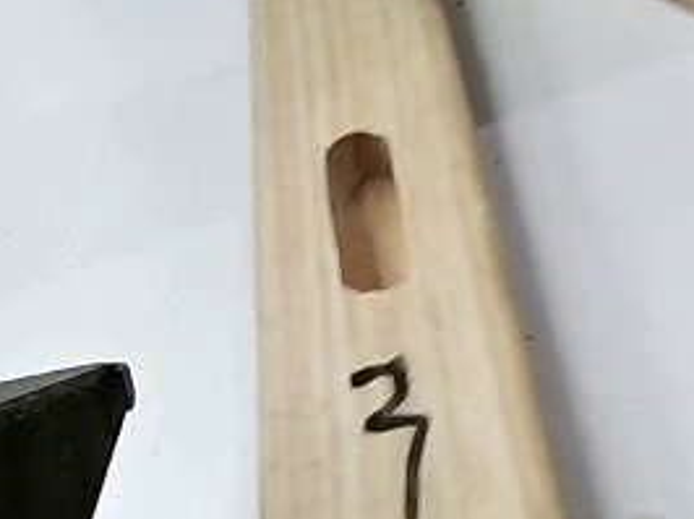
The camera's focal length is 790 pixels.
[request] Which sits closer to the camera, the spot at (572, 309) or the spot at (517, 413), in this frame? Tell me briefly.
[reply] The spot at (517, 413) is closest.
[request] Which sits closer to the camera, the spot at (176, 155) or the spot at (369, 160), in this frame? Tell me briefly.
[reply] The spot at (369, 160) is closest.
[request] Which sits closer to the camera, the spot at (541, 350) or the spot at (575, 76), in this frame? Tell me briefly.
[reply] The spot at (541, 350) is closest.
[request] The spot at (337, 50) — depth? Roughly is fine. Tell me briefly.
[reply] The camera is 15cm from the spot at (337, 50).
